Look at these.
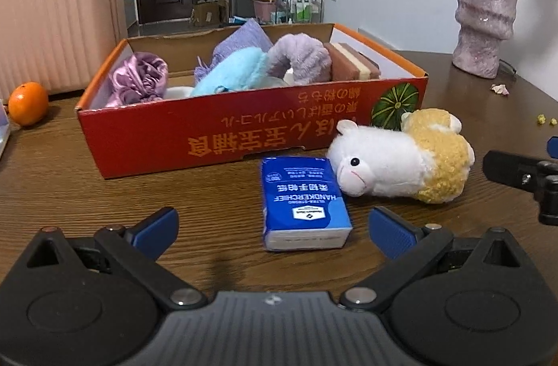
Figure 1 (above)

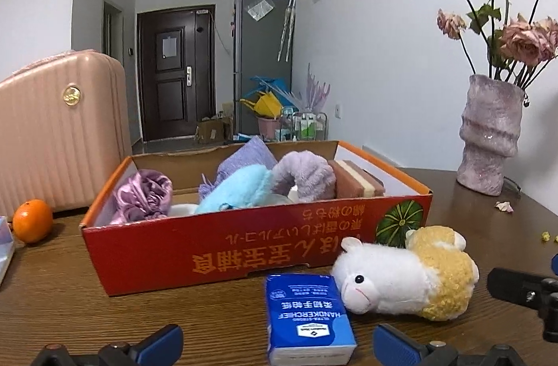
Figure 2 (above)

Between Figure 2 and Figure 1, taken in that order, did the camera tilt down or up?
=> down
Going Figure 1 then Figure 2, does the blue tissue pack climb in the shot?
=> no
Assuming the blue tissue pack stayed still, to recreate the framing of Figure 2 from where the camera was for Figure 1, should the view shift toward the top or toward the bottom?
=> toward the top
